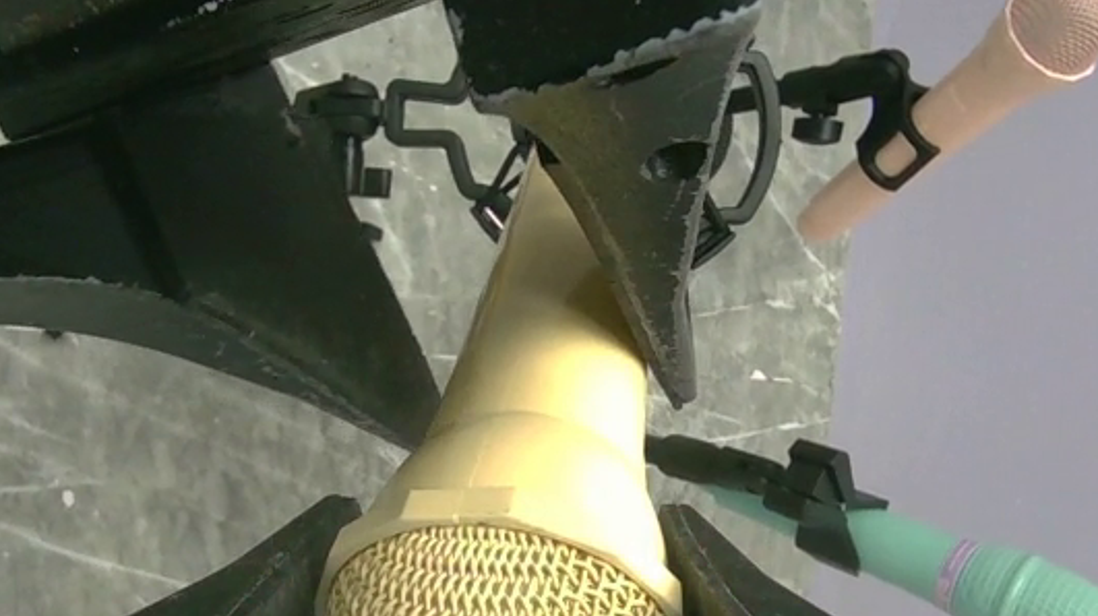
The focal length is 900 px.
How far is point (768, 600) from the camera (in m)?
0.096
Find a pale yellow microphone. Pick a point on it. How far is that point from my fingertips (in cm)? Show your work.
Where the fingertips would meet: pixel (506, 514), depth ≈ 14.9 cm
Pale yellow microphone: pixel (497, 600), depth ≈ 10.0 cm
Forward = object depth - fingertip depth = 10.0 - 14.9 = -4.9 cm
Right of the fingertips ≈ 0.1 cm
Down from the fingertips ≈ 0.4 cm
Distance = sqrt(forward^2 + right^2 + down^2) = sqrt((-4.9)^2 + 0.1^2 + 0.4^2) = 4.9 cm
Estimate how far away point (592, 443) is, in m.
0.123
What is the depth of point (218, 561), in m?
0.495
